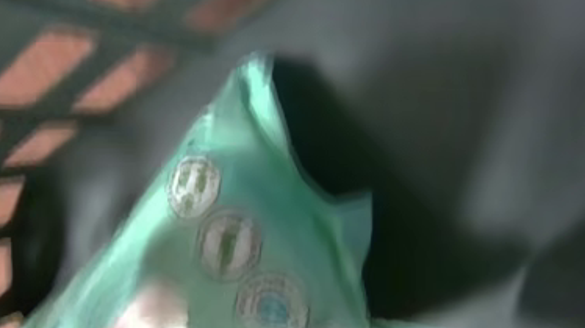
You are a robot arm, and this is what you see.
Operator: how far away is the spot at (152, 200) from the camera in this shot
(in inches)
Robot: 4.3
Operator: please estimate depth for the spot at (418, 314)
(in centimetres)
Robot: 12.1
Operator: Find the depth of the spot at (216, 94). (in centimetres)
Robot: 12.5
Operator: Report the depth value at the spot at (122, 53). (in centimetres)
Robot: 10.1
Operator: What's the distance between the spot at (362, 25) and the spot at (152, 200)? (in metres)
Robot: 0.059
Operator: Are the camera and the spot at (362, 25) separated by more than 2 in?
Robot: Yes
